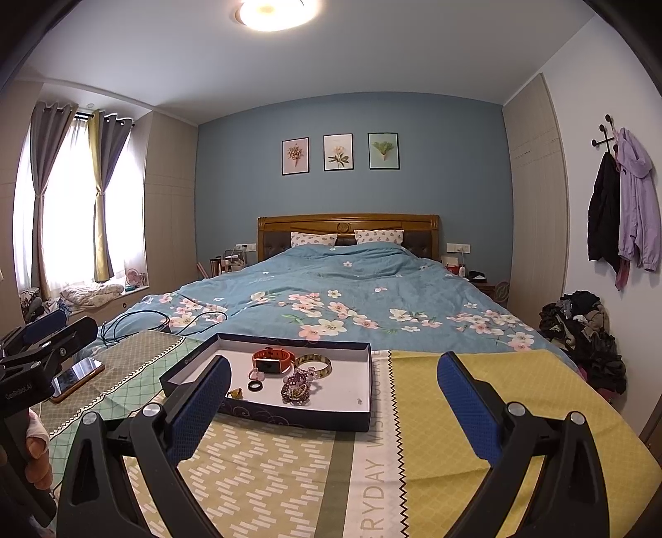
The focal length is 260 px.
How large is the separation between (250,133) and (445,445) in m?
3.107

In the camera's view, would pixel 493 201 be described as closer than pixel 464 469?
No

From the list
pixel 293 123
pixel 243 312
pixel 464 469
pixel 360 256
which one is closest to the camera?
pixel 464 469

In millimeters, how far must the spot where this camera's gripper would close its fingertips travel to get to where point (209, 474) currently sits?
207

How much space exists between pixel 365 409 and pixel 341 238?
2128 millimetres

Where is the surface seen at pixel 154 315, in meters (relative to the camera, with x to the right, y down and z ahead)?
(-0.724, 0.116, 0.844)

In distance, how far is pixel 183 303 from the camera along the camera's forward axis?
3.488 feet

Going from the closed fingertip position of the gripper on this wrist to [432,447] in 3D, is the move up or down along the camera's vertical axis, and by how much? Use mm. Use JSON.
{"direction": "down", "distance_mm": 141}

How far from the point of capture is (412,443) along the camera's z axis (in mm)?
235

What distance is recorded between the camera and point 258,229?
2567 mm

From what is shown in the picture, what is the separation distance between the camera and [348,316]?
85.4 cm

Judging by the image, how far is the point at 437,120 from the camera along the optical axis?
2038 millimetres

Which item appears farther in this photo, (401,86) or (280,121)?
(280,121)

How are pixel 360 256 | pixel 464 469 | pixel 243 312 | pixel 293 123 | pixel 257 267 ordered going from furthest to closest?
1. pixel 293 123
2. pixel 360 256
3. pixel 257 267
4. pixel 243 312
5. pixel 464 469

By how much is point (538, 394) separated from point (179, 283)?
311.2cm

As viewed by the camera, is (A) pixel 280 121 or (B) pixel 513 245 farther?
(A) pixel 280 121

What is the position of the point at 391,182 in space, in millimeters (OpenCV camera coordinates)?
(573, -1012, 2289)

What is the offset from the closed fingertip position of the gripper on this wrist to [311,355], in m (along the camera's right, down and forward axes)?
(-0.037, 0.085, 0.306)

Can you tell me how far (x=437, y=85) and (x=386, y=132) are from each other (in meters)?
0.789

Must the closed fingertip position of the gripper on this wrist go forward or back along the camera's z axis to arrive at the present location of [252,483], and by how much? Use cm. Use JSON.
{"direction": "forward", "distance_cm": 5.3}

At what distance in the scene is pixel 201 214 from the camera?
8.993 ft

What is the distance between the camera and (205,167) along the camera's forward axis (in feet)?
8.541

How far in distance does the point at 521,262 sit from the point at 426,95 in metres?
1.982

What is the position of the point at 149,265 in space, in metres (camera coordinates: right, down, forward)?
(-1.869, -0.220, 2.099)

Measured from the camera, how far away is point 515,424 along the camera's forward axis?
5.4cm

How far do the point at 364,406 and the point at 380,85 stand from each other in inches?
109.44

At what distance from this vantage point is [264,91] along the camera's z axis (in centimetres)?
200.3
